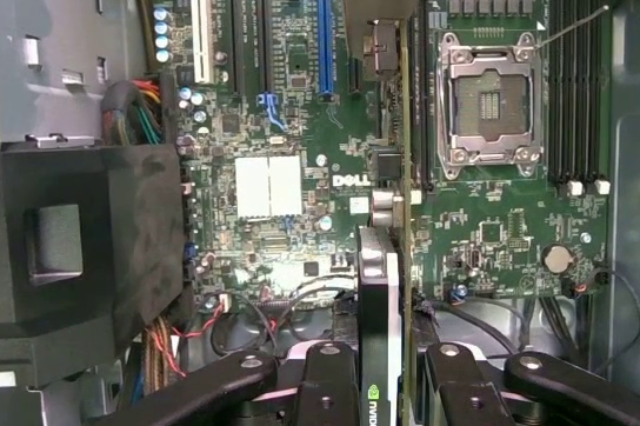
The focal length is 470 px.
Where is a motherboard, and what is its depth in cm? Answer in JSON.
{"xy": [291, 144], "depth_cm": 32.3}
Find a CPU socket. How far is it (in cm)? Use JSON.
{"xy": [490, 85], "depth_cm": 32.8}
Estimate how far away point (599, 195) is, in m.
0.34
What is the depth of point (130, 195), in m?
0.23
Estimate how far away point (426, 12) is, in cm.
32.1
